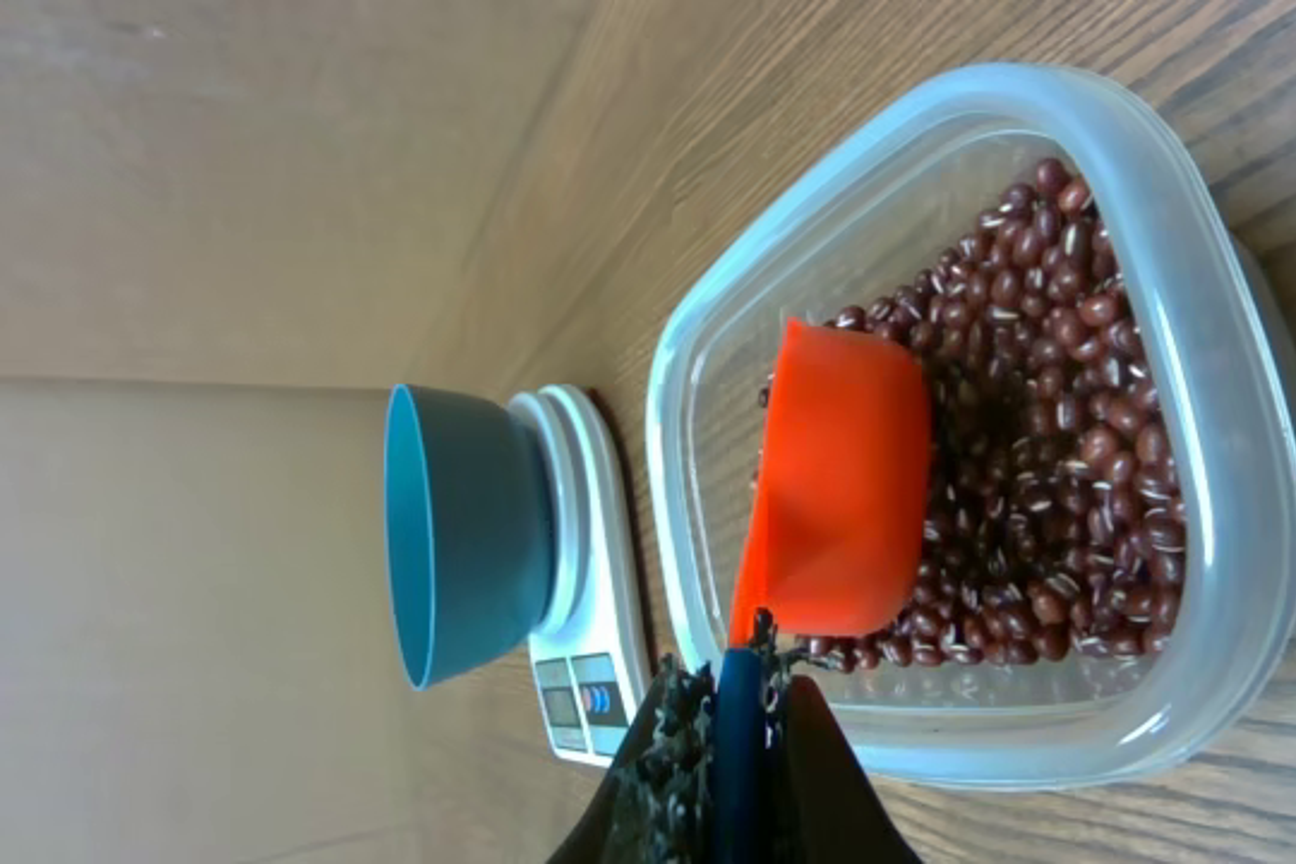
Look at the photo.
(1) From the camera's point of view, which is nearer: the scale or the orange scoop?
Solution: the orange scoop
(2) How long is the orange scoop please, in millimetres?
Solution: approx. 57 millimeters
